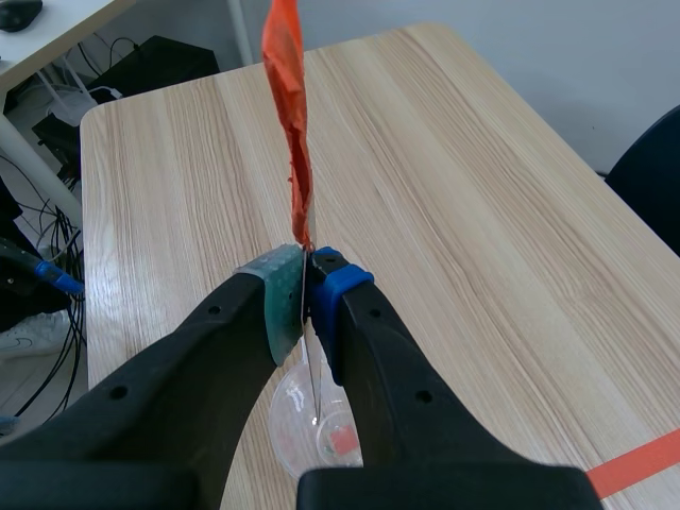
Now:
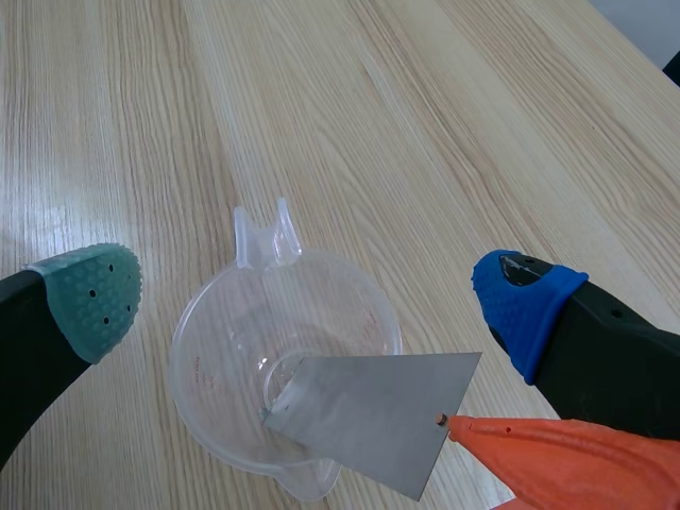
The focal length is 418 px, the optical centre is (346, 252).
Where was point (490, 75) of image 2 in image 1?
[471, 190]
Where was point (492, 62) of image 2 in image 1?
[473, 178]
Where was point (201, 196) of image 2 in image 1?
hidden
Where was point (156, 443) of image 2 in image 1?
[245, 481]
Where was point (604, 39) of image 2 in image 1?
[558, 155]
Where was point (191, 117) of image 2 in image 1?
[250, 234]
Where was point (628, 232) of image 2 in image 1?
[576, 314]
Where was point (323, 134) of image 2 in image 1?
[348, 244]
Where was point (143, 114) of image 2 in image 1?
[215, 232]
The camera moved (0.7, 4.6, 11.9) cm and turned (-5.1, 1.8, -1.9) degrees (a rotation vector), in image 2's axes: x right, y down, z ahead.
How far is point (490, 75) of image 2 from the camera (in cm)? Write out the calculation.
In image 1: (471, 190)
Lens distortion: small
With the camera's turn undone = (471, 190) rotated by (5.1, -1.8, 1.9) degrees = (461, 156)
Disparity in y = 156 - 75 = 81 px
Pixels from centre = 156 - 252 = -96 px
Depth = (focal length · move down - pixels from centre · move ahead) / disparity = (418 · 4.6 - (-96) · 11.9) / 81 = (1922.8 - (-1142.4)) / 81 = 3065.2 / 81 = 37.8 cm
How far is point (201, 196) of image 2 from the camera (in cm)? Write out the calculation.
In image 1: hidden, so can't triangulate
Depth by eye ≈ 30.8 cm
